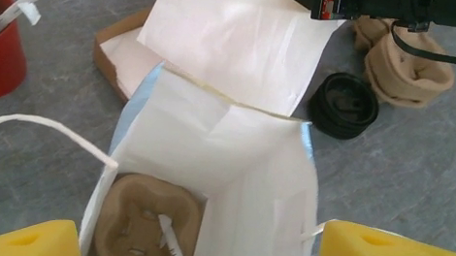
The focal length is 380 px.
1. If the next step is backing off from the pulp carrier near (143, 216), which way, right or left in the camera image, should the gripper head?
right
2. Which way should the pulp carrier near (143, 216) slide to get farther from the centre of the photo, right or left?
left
